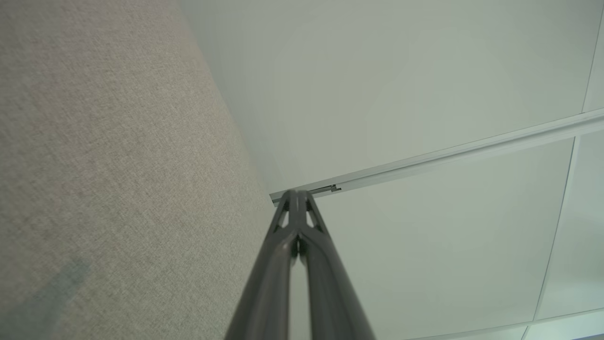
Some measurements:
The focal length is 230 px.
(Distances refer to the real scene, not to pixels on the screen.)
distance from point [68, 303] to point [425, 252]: 107.9 centimeters
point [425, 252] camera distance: 95.2 centimeters
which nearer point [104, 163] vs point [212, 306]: Point [104, 163]
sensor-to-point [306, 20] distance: 58.3 centimeters
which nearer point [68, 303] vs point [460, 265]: Point [68, 303]
